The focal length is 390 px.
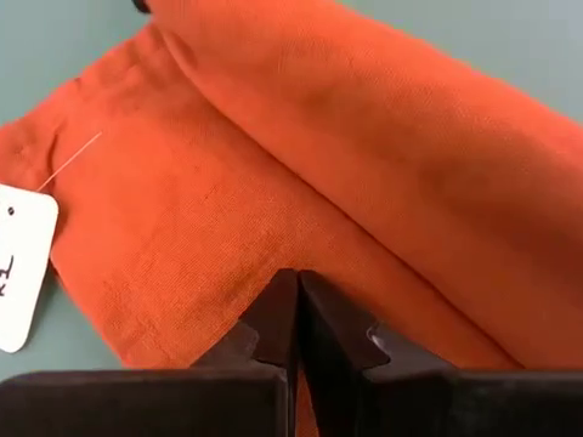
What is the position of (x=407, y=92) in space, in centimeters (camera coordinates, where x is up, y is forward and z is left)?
(3.0, 9.5, -2.7)

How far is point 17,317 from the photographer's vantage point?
13.1cm

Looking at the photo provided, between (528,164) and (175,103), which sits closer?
(528,164)

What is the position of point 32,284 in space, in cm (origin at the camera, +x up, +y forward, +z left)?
(-2.3, 12.8, 9.0)

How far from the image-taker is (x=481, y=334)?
9.9 cm

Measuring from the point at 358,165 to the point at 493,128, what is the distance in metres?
0.03

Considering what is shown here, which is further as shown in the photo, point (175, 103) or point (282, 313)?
point (175, 103)

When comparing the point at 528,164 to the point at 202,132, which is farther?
the point at 202,132

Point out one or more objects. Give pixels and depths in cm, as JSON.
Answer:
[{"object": "white tag", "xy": [3, 267], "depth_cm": 13.0}]

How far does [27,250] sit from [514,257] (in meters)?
0.15

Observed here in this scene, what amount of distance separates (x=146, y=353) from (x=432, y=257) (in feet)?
0.27

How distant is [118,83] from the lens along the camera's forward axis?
0.14 m

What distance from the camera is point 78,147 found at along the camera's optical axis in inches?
5.29

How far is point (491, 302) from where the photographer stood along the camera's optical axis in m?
0.10

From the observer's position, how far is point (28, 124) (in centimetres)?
13.7

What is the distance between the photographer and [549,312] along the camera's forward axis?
8.9cm

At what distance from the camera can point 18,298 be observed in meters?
0.13
